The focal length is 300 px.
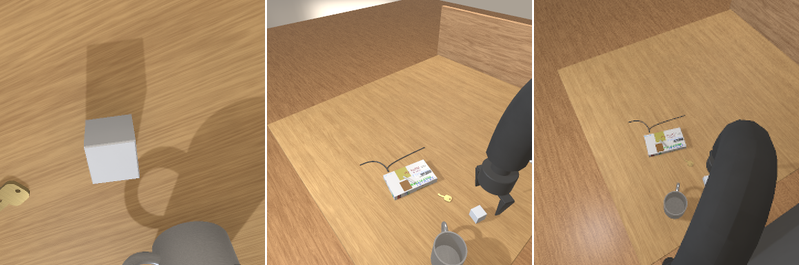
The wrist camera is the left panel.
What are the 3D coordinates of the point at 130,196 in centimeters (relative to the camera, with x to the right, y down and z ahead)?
(-0.2, 5.2, 24.0)

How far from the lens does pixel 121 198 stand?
0.240m

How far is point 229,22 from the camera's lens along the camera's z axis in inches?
6.68

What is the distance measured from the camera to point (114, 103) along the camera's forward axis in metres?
0.191

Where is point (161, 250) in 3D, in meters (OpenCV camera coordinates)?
(0.025, 0.102, 0.259)

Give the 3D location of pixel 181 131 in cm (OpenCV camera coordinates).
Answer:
(3.3, -0.1, 20.8)

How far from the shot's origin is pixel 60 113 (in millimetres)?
191

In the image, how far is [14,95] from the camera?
7.16 inches

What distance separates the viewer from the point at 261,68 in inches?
7.36

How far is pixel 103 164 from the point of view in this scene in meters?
0.179

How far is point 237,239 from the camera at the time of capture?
0.284 metres

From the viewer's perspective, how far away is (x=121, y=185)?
0.761 feet
